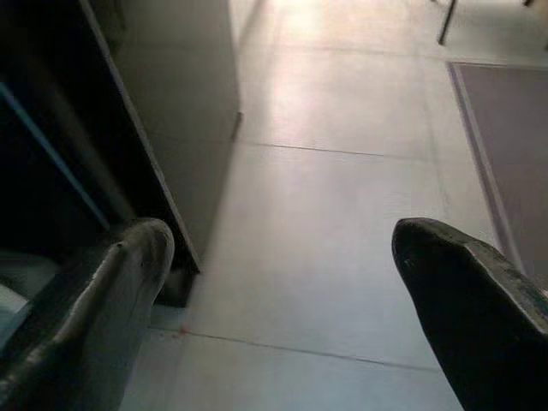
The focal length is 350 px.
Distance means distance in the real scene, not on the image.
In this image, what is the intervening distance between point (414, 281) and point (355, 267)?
0.73m

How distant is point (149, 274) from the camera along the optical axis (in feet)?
0.29

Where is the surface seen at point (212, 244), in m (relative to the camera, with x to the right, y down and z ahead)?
(-0.151, 0.103, 0.860)

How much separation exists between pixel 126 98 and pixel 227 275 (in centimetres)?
53.7

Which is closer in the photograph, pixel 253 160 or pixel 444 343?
pixel 444 343

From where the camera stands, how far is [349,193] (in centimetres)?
90.8

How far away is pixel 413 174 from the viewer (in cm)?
93.8

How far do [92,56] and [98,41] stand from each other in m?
0.01

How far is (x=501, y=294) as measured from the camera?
64 mm

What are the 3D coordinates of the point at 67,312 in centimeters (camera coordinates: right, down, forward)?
(-3.6, 1.9, 6.0)

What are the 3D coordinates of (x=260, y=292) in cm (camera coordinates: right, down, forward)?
(-2.9, 20.2, 78.4)

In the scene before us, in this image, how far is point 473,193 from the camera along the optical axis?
897 mm

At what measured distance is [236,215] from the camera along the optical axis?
898 mm

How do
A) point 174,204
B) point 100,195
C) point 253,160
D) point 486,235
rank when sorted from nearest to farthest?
point 100,195, point 174,204, point 486,235, point 253,160

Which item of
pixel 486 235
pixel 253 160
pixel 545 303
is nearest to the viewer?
pixel 545 303

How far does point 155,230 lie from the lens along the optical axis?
9.3cm

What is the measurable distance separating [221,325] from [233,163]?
45.6cm

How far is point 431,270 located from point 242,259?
766mm

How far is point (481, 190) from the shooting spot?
2.981 ft

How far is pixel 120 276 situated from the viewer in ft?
0.23

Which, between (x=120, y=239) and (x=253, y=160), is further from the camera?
(x=253, y=160)

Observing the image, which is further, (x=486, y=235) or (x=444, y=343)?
(x=486, y=235)

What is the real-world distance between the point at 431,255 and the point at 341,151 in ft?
3.11
